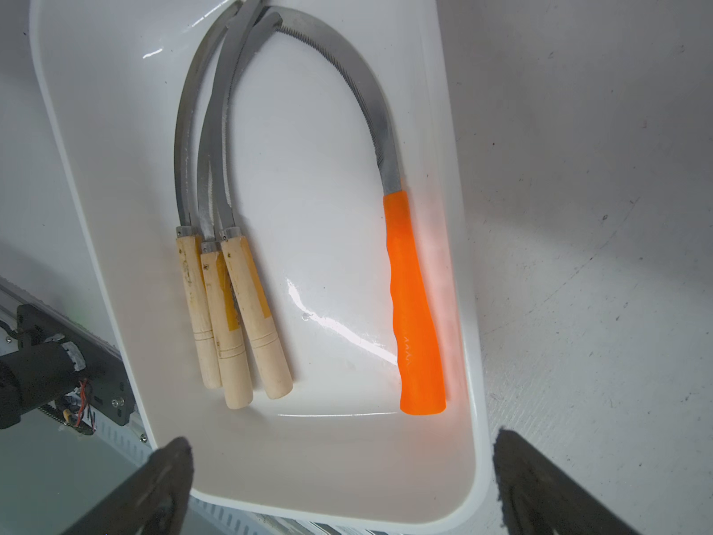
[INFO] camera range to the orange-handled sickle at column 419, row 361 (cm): 19.6
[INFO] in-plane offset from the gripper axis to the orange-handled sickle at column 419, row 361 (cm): right 6.4; down 4.7
